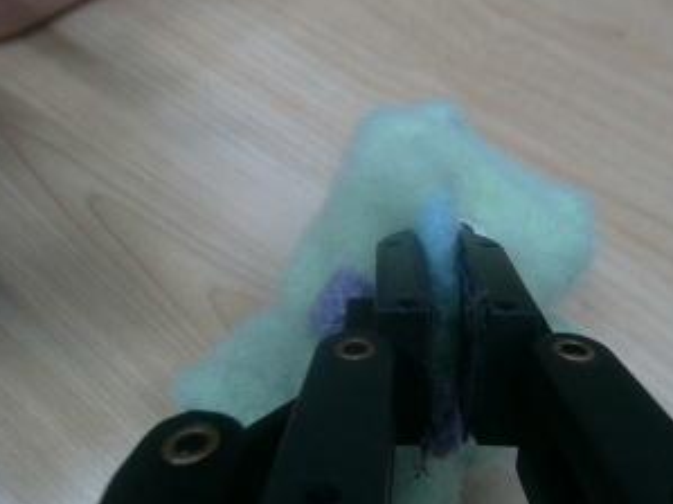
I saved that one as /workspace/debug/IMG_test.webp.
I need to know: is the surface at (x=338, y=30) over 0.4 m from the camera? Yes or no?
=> no
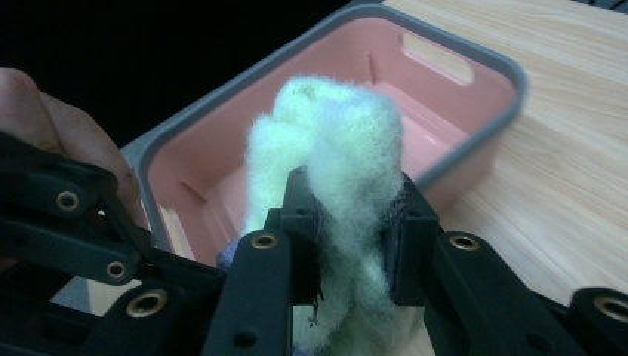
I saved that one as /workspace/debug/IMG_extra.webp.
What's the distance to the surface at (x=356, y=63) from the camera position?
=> 0.35 m
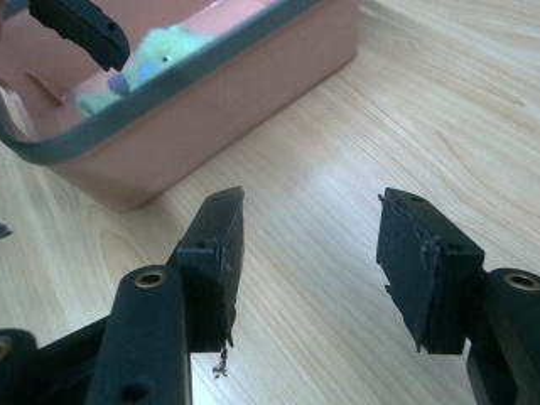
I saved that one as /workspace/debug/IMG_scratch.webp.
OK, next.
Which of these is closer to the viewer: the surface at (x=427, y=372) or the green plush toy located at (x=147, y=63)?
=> the surface at (x=427, y=372)
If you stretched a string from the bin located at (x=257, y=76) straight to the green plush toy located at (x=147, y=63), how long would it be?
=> 0.09 m
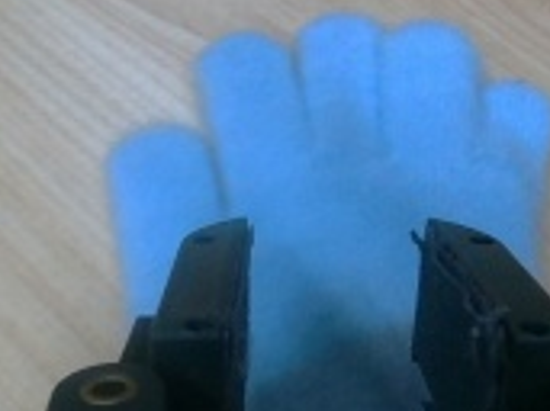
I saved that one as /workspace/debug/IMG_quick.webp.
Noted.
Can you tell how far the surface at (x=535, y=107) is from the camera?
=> 0.14 m
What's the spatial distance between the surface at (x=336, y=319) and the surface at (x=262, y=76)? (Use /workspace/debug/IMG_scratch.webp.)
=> 0.16 m
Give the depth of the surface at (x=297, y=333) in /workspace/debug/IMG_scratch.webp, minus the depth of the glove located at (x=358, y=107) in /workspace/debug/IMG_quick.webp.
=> 0.06 m
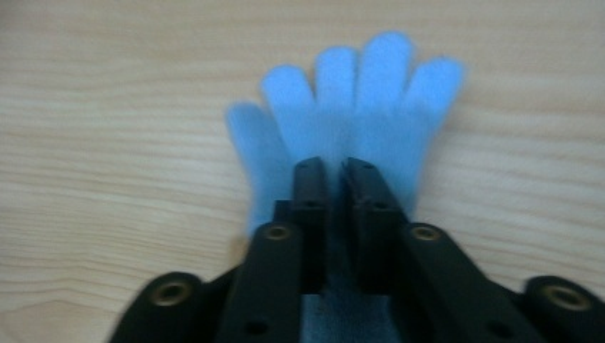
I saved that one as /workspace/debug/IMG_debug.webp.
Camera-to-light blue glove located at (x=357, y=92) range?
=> 0.12 m
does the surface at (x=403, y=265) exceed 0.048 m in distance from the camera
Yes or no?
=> yes
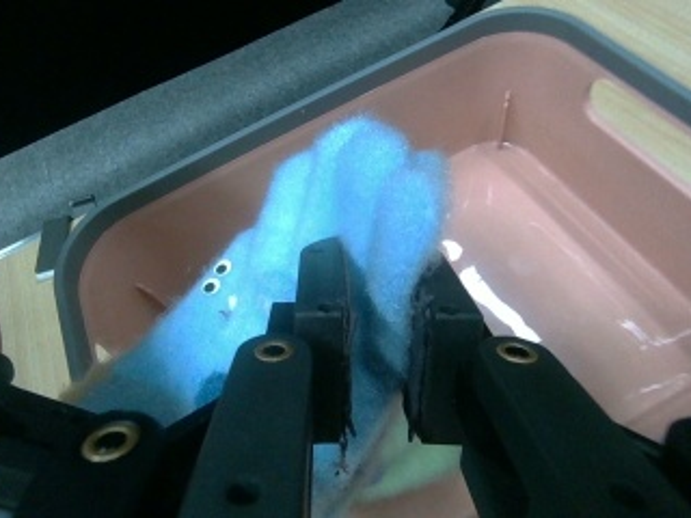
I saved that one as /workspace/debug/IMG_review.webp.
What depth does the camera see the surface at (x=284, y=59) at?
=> 1.11 m
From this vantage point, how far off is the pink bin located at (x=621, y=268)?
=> 0.25 m
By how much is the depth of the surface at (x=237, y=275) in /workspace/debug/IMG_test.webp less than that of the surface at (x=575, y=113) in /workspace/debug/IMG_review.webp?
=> 0.08 m
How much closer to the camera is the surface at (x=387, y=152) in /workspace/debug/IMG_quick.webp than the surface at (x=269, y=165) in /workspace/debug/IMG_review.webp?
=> 0.11 m
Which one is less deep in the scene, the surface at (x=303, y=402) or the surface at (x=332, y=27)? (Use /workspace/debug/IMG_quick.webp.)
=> the surface at (x=303, y=402)
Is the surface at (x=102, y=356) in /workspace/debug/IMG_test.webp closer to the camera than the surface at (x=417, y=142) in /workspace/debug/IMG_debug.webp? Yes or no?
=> no
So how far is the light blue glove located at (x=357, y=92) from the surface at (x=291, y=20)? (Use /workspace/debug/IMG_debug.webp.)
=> 0.07 m
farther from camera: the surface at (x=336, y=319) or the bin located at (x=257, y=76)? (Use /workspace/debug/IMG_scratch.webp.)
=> the bin located at (x=257, y=76)
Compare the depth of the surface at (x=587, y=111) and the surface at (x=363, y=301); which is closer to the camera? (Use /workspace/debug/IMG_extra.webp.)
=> the surface at (x=363, y=301)
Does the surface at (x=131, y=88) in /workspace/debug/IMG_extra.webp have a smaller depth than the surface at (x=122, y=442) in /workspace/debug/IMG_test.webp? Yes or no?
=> no
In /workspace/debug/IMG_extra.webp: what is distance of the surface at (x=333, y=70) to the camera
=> 0.34 m
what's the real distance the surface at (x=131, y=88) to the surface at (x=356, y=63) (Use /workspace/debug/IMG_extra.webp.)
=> 0.86 m
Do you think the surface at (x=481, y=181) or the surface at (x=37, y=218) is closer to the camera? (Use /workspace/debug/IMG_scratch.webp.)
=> the surface at (x=481, y=181)
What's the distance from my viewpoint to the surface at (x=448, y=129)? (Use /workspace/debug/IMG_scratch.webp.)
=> 0.25 m
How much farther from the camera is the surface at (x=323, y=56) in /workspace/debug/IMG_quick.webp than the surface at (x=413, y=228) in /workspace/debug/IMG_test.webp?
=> 0.04 m
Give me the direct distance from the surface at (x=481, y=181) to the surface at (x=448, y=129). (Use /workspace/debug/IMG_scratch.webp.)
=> 0.05 m
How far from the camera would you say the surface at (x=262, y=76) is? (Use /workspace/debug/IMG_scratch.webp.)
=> 0.25 m
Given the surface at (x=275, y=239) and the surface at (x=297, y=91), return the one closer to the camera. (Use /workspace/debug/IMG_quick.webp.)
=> the surface at (x=275, y=239)
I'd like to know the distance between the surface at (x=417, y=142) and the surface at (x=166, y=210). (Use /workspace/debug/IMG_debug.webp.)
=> 0.10 m
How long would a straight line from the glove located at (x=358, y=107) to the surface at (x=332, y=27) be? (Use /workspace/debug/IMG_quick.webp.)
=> 0.02 m
